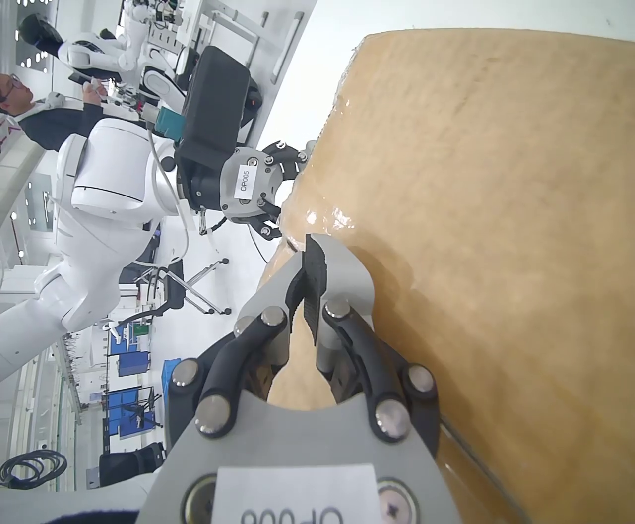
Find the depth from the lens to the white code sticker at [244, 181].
23.7cm

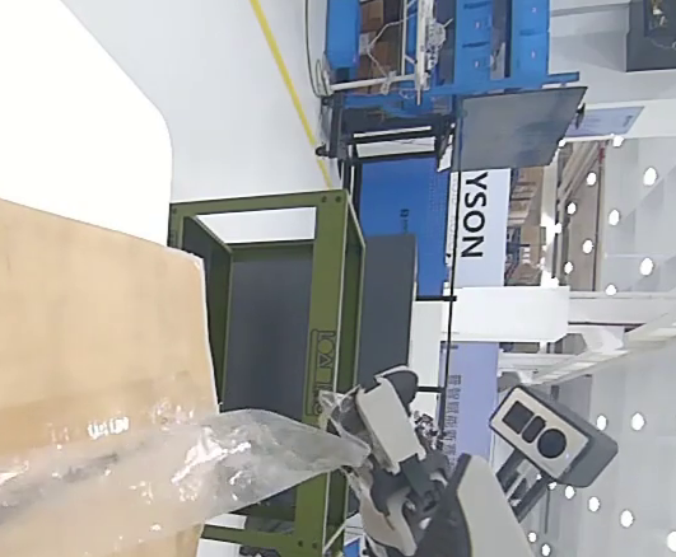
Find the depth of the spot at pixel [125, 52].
209.0cm

